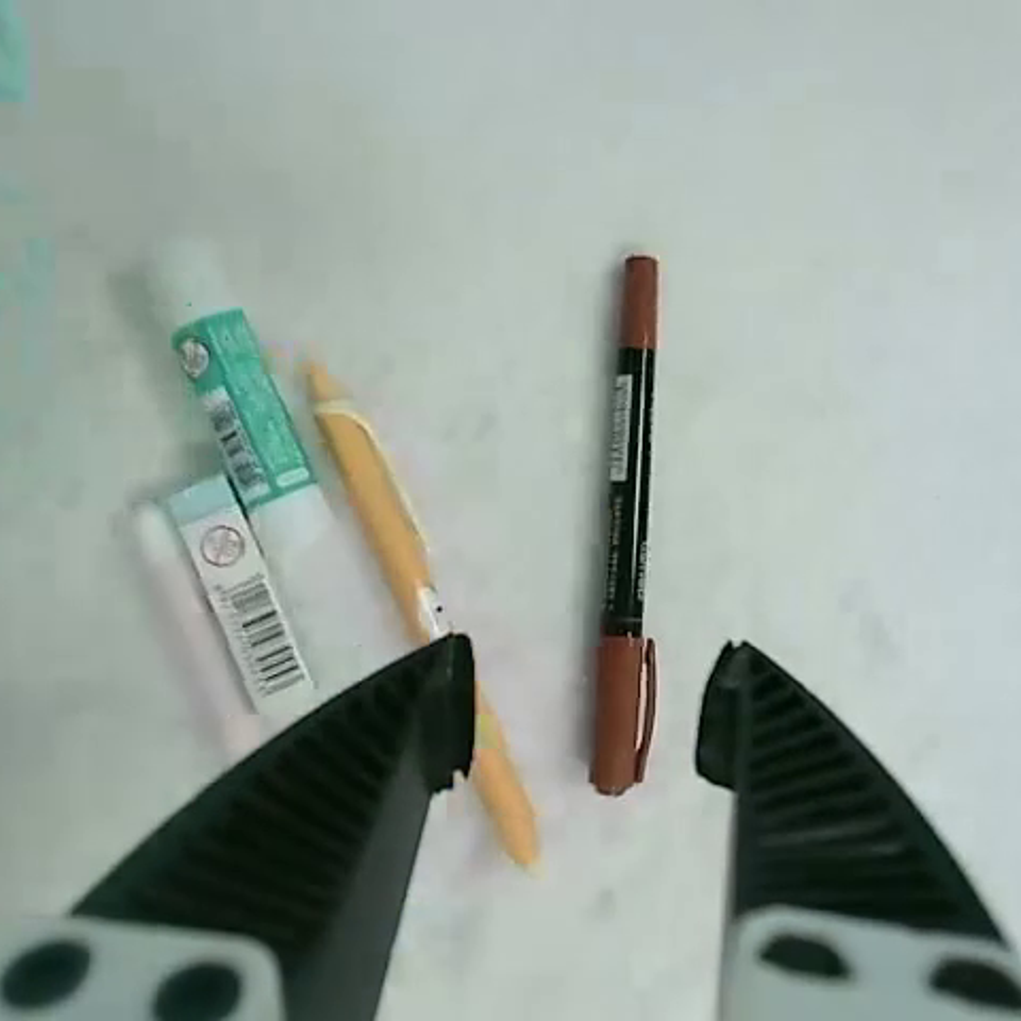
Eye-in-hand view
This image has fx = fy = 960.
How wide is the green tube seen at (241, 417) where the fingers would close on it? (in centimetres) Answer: About 1.9 centimetres, judging by the image.
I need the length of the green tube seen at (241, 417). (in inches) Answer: Estimated 3.6 inches.
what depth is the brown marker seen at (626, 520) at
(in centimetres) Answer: About 26.6 centimetres.
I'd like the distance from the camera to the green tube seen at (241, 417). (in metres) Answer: Roughly 0.251 metres.
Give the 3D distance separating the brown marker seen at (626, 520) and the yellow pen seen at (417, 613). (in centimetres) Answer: 6.3 centimetres or so.
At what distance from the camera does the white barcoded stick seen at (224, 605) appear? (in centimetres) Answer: Looks like 25.6 centimetres.
